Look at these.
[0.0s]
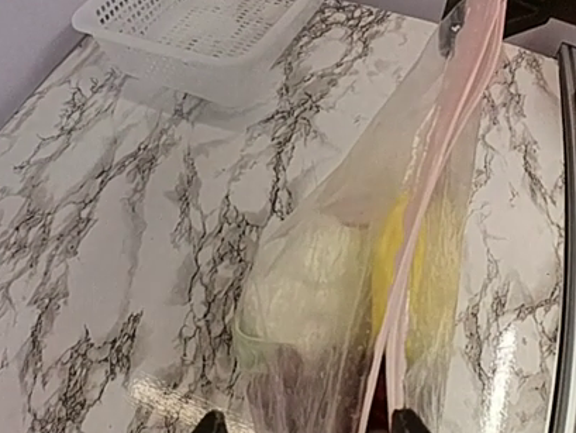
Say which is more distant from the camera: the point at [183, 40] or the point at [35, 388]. The point at [183, 40], I'd say.
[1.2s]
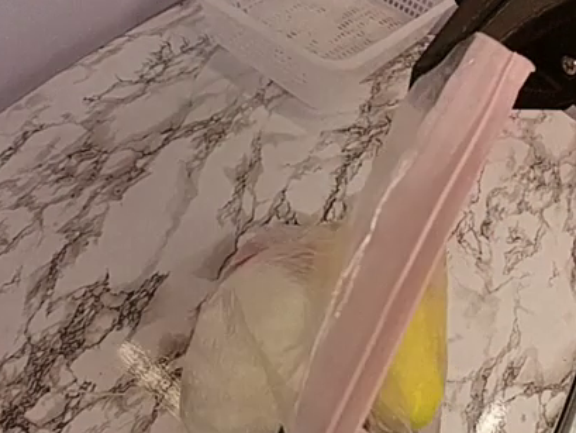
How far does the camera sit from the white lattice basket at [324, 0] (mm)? Approximately 705 mm.
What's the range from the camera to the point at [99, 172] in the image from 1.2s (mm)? 482 mm from the camera.
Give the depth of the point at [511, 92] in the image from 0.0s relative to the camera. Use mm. Approximately 581 mm.
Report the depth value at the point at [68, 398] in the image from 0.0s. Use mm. About 377 mm.
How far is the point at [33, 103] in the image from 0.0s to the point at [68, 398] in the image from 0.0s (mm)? Roughly 406 mm in a straight line.
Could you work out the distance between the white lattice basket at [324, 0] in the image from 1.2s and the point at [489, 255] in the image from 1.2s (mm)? They're about 478 mm apart.
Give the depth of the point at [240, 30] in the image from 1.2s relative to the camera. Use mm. About 521 mm.
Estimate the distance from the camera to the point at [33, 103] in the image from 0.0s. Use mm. That's 581 mm.
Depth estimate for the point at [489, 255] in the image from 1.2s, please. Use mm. It's 474 mm away.
